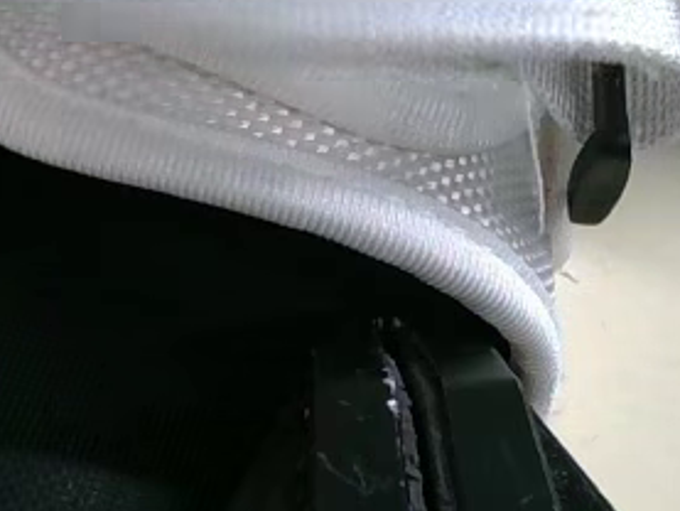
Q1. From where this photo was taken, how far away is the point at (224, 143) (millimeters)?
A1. 82

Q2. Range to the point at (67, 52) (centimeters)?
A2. 8.3

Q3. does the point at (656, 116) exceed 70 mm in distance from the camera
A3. yes

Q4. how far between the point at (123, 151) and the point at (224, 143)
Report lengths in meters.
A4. 0.009

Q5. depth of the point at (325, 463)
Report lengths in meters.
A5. 0.069

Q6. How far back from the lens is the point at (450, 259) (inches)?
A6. 3.4

